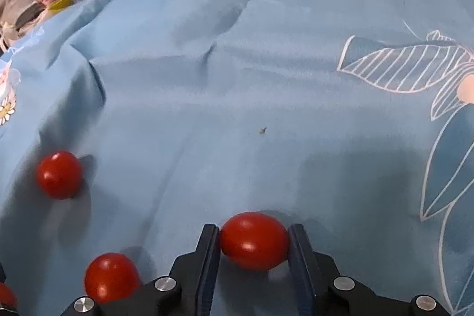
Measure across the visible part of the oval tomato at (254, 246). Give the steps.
Real size ≈ 2.5 cm
Edge pixels: (253, 270), (256, 211)
Apparent size = √((256 − 253)² + (270 − 211)²) = 59 px
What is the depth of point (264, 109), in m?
0.17
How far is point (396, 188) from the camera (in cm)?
12.9
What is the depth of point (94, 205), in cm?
15.2
